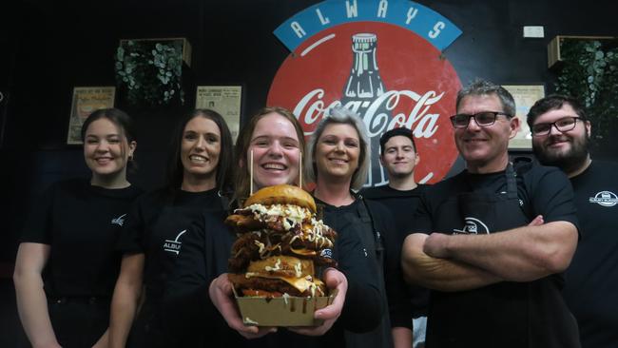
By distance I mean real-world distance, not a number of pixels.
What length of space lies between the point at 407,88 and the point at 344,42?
0.72 meters

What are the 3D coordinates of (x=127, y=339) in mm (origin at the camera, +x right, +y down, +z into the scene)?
(-837, 766, 2184)

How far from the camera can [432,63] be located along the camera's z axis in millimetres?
4277

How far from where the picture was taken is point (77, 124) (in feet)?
14.6

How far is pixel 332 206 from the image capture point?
2188 mm

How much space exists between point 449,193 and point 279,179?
96 cm

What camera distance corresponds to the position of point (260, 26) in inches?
178

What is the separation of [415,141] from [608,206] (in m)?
1.95

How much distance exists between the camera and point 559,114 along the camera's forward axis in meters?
2.36

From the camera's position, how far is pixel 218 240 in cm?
144

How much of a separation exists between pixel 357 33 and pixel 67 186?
2844 millimetres

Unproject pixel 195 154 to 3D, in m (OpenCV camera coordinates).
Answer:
(-0.55, -0.09, 2.29)

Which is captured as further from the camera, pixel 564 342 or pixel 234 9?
pixel 234 9

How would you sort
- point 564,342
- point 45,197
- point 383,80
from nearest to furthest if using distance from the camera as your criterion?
point 564,342
point 45,197
point 383,80

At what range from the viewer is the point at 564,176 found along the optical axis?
1979 mm

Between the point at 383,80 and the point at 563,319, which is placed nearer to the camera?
the point at 563,319

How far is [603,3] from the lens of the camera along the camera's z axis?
4398mm

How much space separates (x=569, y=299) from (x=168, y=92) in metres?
3.43

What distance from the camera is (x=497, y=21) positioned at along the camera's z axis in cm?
441

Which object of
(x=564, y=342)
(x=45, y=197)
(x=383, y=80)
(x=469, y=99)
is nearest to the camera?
(x=564, y=342)

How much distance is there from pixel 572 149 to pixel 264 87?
9.08 feet

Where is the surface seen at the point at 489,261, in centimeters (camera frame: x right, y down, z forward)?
(66, 32, 173)

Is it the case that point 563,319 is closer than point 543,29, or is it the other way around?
point 563,319
